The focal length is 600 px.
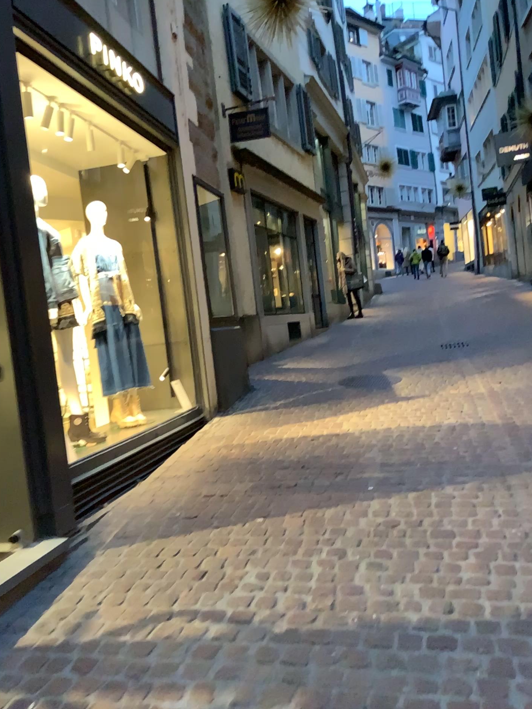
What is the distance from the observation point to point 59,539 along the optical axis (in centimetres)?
310

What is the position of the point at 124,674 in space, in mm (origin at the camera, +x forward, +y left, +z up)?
(2030, 478, -1081)

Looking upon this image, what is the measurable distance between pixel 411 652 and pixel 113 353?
11.8ft

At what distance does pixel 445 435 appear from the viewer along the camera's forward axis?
4.35m

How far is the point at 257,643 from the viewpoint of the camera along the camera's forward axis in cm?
213

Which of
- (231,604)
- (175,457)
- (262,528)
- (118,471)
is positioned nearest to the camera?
(231,604)

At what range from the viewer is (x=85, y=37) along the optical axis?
400 centimetres

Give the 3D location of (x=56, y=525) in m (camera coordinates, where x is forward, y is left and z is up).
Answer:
(3.18, 1.11, -0.91)

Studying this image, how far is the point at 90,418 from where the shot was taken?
427cm

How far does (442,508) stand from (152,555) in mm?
1490

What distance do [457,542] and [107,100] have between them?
389 cm

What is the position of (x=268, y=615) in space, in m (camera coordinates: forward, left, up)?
(2.31, -0.01, -1.00)

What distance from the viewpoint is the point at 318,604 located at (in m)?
2.35

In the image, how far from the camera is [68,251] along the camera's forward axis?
4265mm

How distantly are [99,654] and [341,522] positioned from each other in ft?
4.51

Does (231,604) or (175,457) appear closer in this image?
(231,604)

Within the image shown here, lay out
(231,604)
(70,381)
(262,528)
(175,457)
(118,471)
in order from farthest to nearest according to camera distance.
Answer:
(175,457) → (118,471) → (70,381) → (262,528) → (231,604)

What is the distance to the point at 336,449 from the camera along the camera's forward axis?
4306 mm

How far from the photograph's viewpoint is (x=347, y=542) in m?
2.87

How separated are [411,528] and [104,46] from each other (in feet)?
12.8

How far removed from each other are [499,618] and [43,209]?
11.4ft

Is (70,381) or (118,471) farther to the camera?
(118,471)
